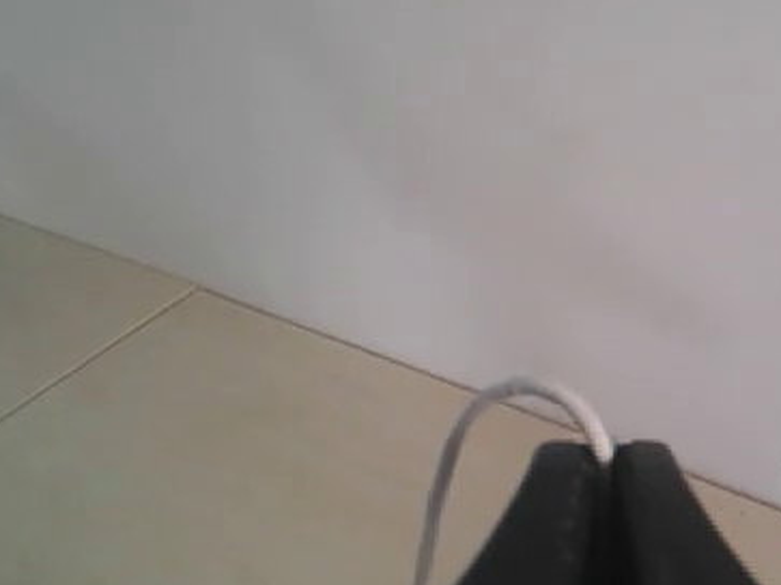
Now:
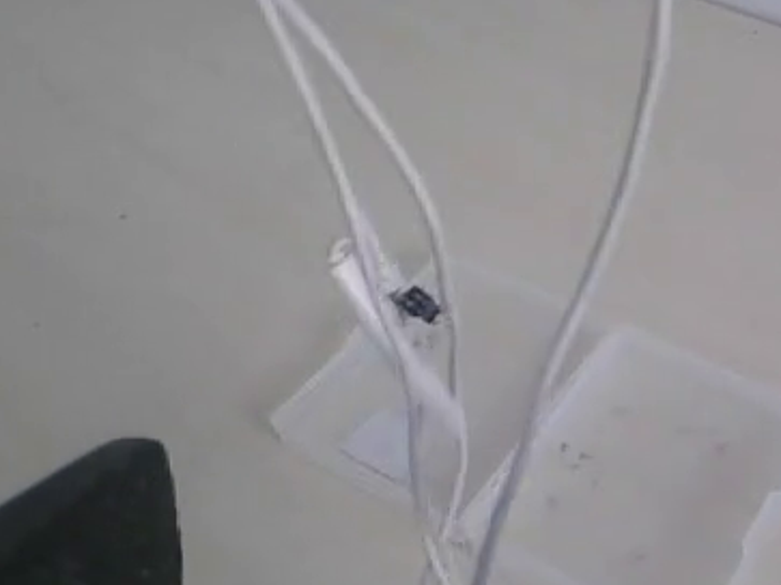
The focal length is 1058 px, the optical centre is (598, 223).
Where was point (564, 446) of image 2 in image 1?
out of view
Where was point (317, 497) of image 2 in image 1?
out of view
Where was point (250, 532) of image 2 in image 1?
out of view
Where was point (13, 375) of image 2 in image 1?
out of view
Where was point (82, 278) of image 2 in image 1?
out of view
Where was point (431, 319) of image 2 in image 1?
out of view
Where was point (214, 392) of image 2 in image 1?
out of view
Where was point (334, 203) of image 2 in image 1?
out of view
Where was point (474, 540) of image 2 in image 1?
out of view
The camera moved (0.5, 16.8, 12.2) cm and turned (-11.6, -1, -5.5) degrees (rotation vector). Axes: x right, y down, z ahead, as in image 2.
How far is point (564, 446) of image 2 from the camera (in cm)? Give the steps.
Same point in image 1: out of view, so can't triangulate
Estimated depth: about 41.0 cm
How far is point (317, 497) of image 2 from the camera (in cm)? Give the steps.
Same point in image 1: out of view, so can't triangulate
Estimated depth: about 40.2 cm
